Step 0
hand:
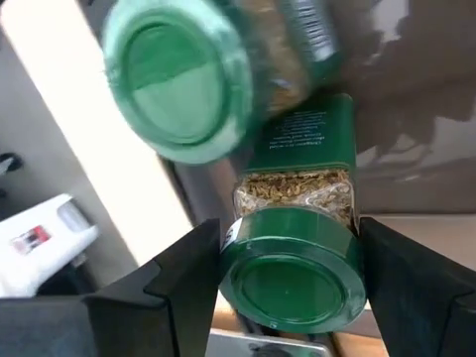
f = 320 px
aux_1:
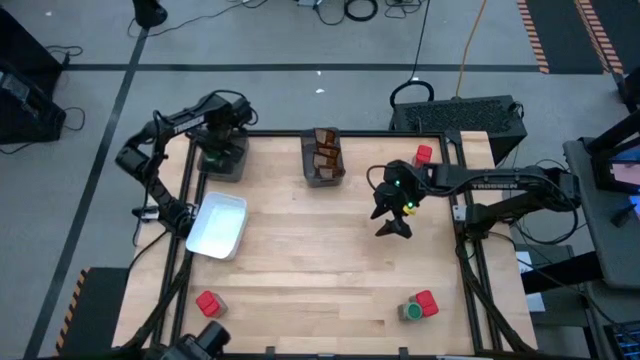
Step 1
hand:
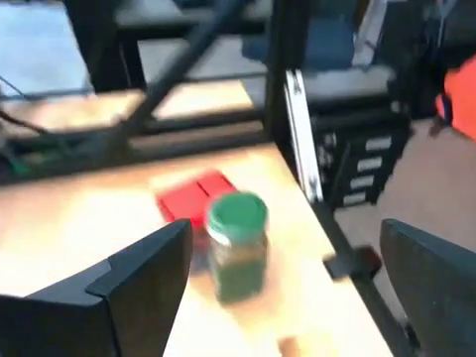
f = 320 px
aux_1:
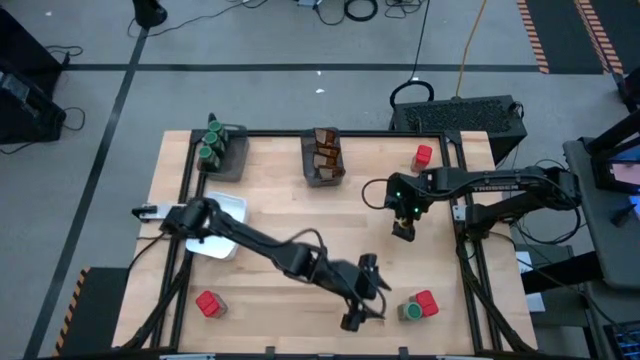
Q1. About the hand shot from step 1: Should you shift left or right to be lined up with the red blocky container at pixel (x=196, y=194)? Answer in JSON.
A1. {"result": "left"}

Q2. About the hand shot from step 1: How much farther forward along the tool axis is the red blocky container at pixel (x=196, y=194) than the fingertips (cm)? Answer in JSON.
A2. {"result_cm": 16}

